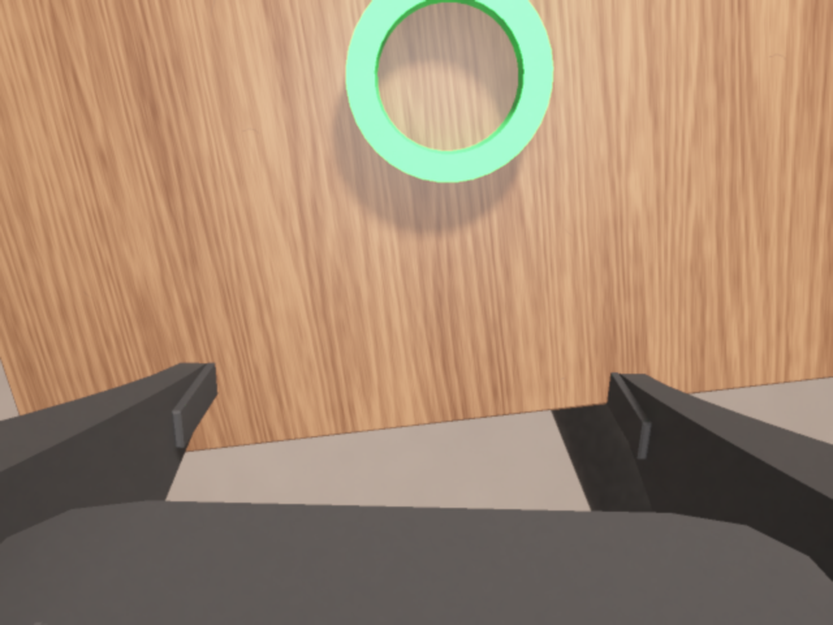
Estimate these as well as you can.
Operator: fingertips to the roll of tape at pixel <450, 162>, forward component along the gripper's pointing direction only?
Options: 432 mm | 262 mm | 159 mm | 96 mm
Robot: 262 mm
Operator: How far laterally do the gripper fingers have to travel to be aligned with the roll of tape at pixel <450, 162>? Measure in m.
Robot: 0.017 m right
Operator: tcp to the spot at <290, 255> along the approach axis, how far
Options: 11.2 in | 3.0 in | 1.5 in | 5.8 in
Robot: 11.2 in
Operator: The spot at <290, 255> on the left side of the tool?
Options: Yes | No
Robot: Yes
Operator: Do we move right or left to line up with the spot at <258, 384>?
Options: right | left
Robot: left
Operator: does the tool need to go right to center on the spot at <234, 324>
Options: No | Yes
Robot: No
